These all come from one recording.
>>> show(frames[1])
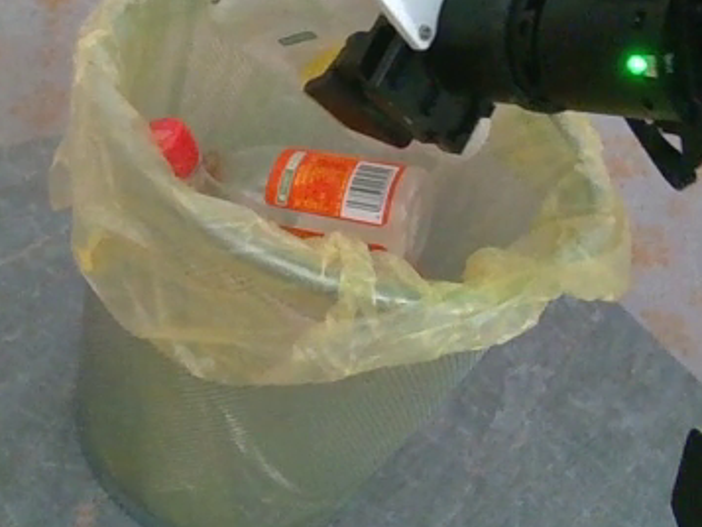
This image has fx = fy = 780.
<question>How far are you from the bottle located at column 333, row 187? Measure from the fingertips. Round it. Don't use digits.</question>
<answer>Thirty-four centimetres</answer>
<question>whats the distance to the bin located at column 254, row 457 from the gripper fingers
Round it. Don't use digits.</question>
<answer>Thirty-two centimetres</answer>
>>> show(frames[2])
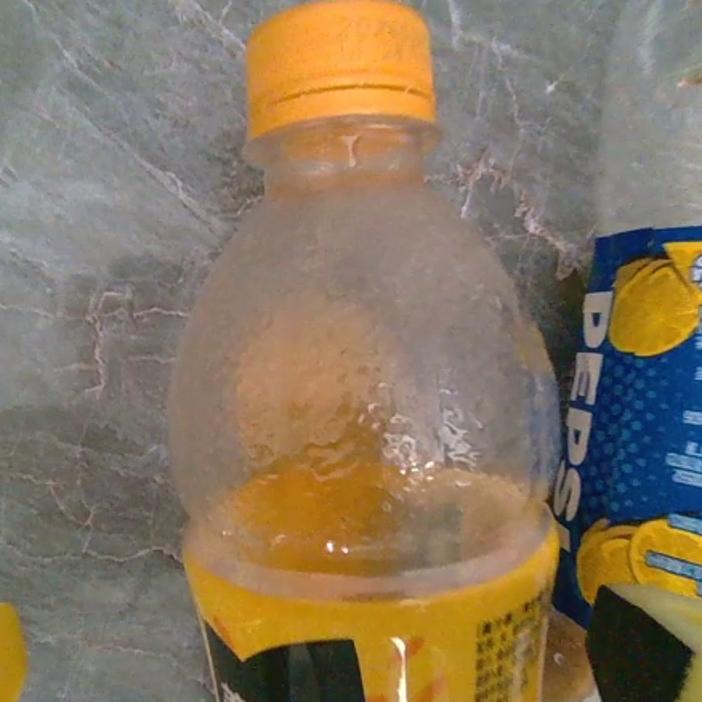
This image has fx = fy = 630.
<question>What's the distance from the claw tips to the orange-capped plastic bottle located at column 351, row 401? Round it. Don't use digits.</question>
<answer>Three centimetres</answer>
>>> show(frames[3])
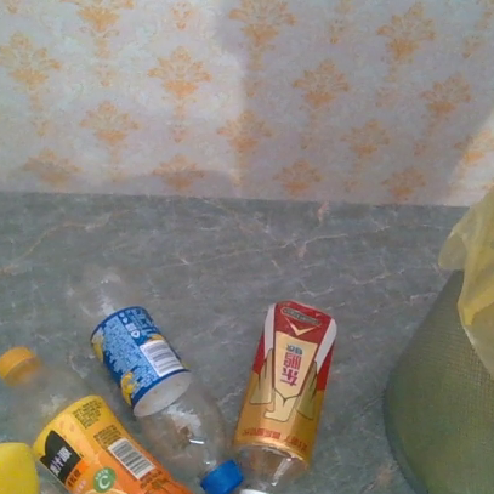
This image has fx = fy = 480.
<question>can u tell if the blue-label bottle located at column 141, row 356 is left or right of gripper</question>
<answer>Left</answer>
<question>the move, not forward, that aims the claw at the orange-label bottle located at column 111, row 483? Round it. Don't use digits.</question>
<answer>Eleven centimetres to the left / twenty centimetres down</answer>
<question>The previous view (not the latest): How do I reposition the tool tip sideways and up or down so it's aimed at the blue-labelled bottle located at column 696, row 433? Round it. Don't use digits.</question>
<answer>Seven centimetres to the right / two centimetres up</answer>
